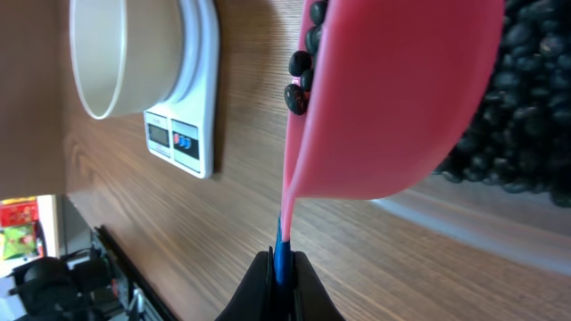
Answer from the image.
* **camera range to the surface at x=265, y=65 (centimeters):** 26.8
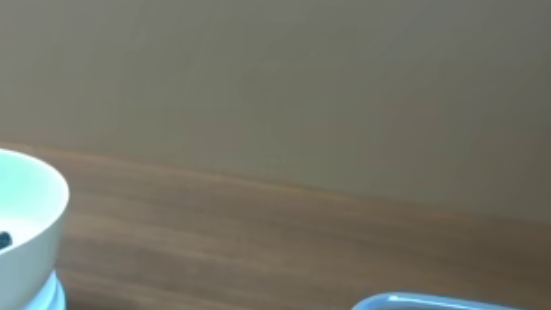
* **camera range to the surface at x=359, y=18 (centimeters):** 56.7
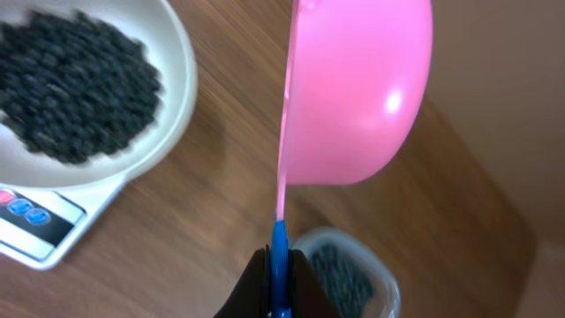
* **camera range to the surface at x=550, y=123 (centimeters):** 39.7
